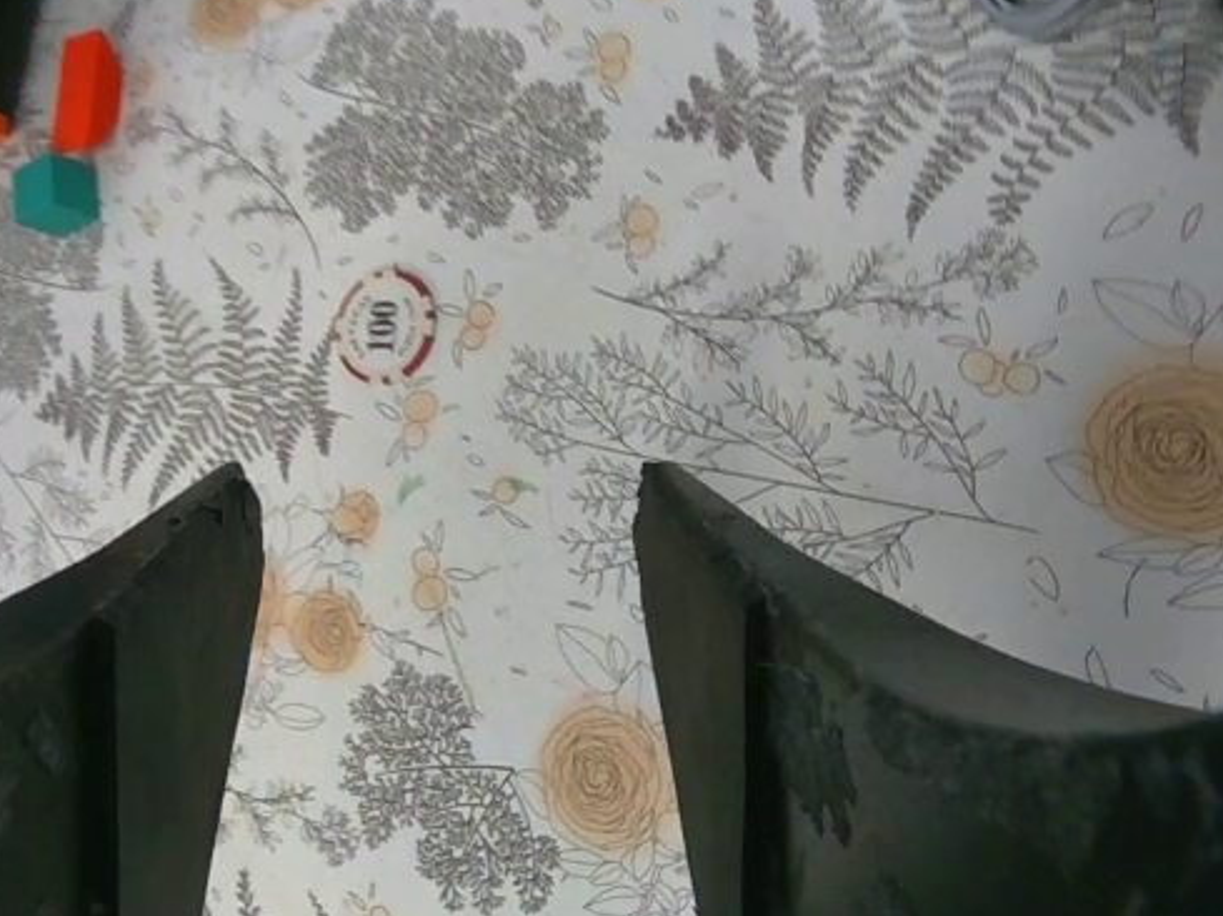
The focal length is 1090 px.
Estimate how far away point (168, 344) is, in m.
0.428
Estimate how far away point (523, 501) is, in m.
0.338
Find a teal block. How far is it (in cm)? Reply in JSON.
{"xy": [56, 181], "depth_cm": 44.5}
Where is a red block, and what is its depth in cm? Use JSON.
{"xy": [93, 81], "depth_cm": 45.5}
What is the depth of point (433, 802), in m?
0.336
